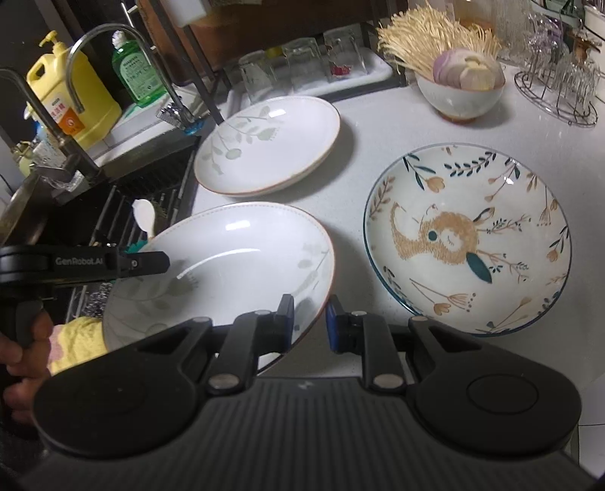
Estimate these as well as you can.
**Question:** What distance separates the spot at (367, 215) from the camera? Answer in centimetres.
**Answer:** 22.1 centimetres

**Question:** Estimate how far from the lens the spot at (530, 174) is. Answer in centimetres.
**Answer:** 19.7 centimetres

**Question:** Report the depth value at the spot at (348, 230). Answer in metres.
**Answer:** 0.256 metres

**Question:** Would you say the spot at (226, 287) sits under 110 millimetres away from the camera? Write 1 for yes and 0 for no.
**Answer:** 0

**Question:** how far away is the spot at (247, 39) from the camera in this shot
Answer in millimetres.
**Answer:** 362 millimetres

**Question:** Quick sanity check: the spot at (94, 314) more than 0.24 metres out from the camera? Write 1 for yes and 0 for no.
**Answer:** 1

